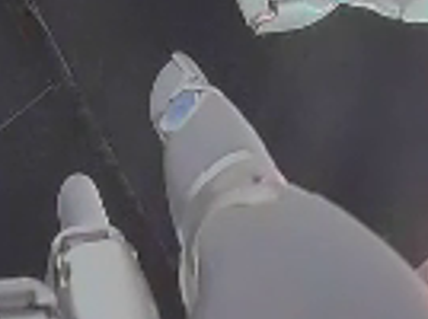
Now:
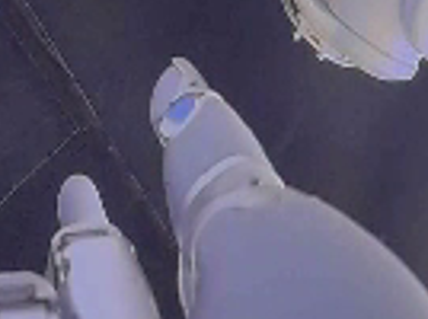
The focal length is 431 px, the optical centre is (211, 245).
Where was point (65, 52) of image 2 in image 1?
[44, 7]
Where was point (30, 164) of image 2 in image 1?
[2, 116]
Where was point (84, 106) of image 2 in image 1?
[59, 64]
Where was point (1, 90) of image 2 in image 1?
out of view
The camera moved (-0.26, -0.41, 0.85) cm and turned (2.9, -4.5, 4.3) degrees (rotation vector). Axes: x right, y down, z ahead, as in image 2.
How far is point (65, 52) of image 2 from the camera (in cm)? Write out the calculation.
In image 1: (44, 7)
Lens distortion: too large to triangulate
Depth by eye ≈ 87.2 cm
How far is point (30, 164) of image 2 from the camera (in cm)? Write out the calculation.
In image 1: (2, 116)
Lens distortion: too large to triangulate
Depth by eye ≈ 83.0 cm
